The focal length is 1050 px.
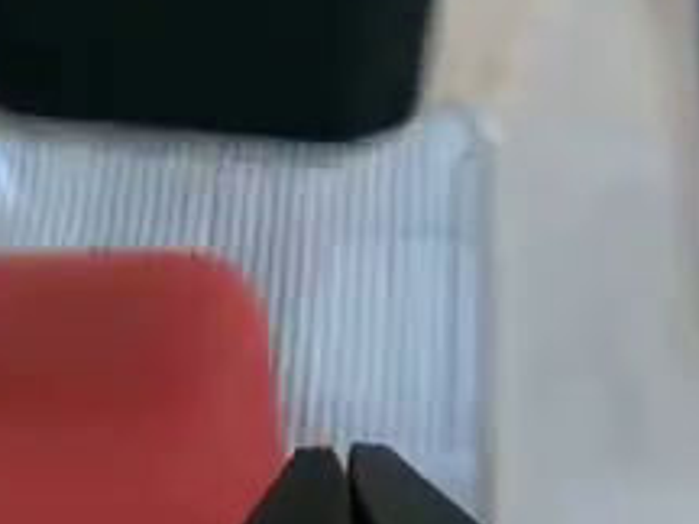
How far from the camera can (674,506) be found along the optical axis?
0.224 metres

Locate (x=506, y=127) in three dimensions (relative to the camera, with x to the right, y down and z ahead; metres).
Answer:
(0.036, -0.031, 0.256)

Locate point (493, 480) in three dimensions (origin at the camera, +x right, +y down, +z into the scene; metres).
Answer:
(0.029, 0.046, 0.224)

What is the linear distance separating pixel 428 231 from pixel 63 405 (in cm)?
12.2

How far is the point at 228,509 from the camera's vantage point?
0.144 m

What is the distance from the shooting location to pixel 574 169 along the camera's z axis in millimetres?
252

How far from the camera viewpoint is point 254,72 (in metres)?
0.077

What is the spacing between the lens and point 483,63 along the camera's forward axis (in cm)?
26.3

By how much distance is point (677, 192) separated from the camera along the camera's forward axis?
25.1cm

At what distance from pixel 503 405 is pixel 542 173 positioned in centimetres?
5.7

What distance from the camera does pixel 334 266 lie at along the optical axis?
24.1 cm

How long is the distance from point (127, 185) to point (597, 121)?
4.38 inches

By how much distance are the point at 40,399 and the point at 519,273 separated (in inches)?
5.14

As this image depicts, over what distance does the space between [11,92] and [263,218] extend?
16.8cm

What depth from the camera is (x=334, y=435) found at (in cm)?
22.7

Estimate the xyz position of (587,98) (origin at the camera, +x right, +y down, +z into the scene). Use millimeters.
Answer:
(55, -38, 260)

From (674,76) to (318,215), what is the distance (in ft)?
0.300

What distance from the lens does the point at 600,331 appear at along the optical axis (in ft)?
0.780
